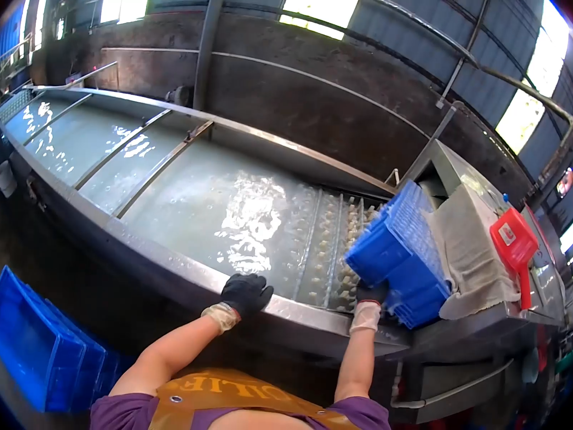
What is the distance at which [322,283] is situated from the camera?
28.04 inches

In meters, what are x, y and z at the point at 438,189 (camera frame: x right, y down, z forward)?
(0.731, -0.120, 0.870)

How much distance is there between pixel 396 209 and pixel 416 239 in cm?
10.3

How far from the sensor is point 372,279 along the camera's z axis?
1.929 ft

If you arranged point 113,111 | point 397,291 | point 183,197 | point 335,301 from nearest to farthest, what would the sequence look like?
point 397,291, point 335,301, point 183,197, point 113,111

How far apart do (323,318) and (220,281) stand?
0.276 metres

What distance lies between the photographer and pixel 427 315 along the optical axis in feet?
1.730

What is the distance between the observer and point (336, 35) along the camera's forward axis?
1951mm

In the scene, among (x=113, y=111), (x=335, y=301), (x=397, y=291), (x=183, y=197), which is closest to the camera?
(x=397, y=291)

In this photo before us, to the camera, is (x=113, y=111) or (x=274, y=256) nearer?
(x=274, y=256)

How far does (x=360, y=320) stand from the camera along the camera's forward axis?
0.471 metres

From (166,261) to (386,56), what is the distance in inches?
112.84

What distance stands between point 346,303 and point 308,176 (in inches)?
23.29

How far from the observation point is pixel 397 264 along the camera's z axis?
52.3 cm

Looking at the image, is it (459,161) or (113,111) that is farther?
(113,111)

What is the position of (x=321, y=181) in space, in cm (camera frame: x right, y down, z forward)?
(16.6, -15.7, 101.9)

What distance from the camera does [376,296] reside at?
1.654ft

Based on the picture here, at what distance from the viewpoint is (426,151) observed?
865mm

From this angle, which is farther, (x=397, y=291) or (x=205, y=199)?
(x=205, y=199)

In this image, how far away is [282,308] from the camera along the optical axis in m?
0.516

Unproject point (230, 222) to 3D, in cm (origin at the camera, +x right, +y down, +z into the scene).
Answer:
(-20.3, 2.6, 78.3)

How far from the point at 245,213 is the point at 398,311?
0.637 m

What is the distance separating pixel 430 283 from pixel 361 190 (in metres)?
0.617
